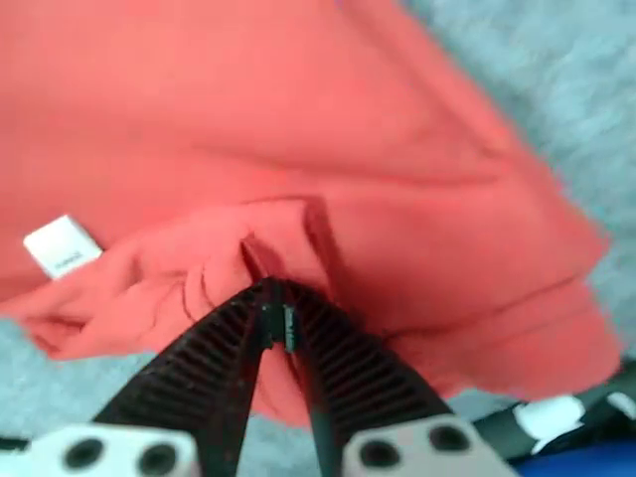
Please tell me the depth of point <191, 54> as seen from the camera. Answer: roughly 0.113 metres
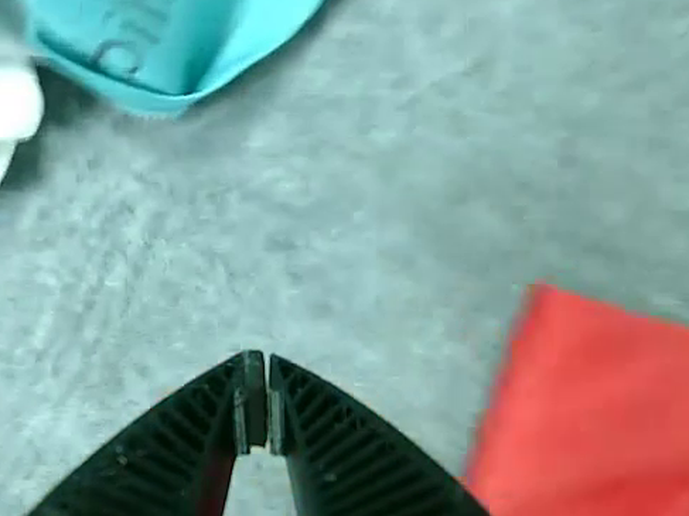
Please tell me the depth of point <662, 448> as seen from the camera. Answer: roughly 0.260 metres
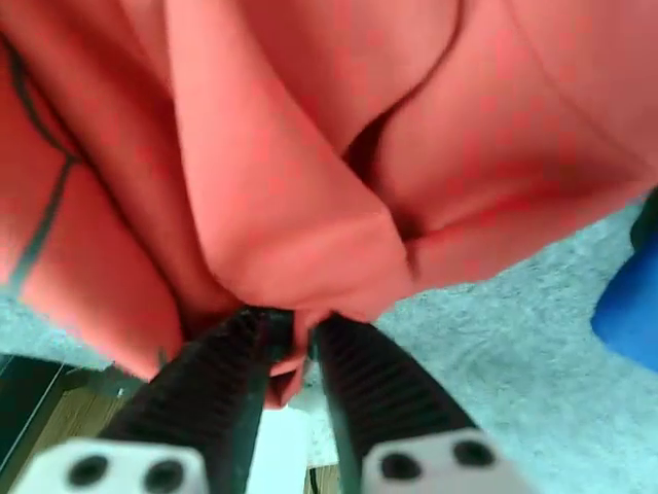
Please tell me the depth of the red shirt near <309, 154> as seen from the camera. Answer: roughly 0.105 metres
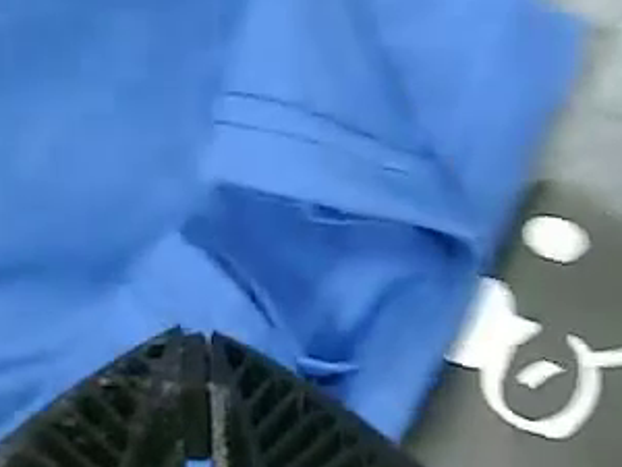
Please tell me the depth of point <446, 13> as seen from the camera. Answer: roughly 0.219 metres
